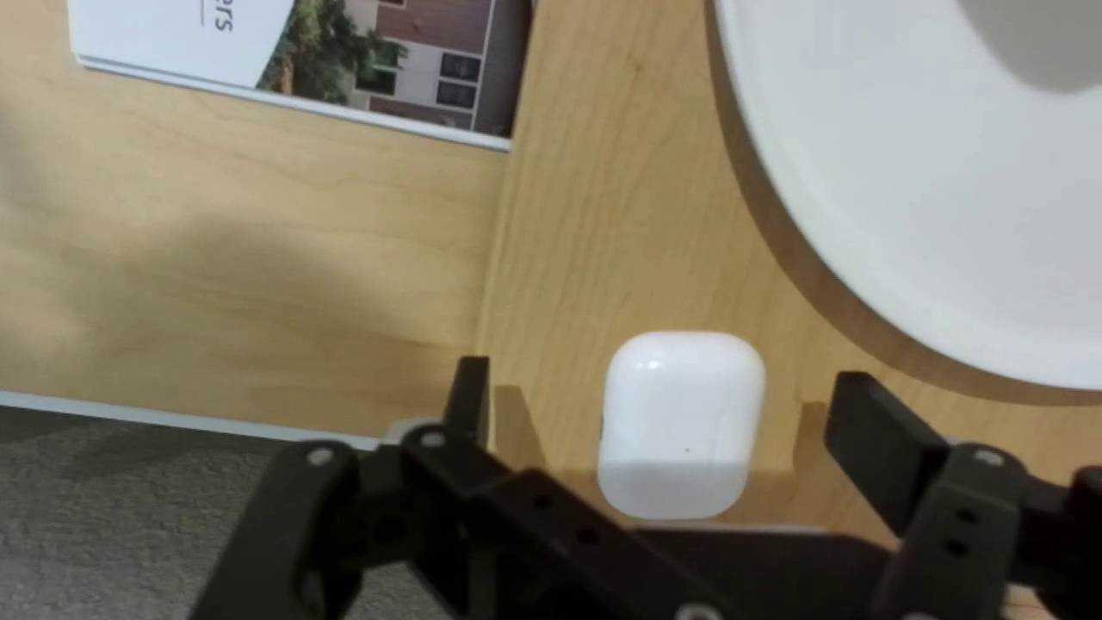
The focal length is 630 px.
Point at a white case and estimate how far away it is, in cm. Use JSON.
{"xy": [683, 423], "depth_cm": 17.1}
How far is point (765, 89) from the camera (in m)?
0.146
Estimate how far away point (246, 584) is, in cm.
7.9
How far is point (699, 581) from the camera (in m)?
0.075
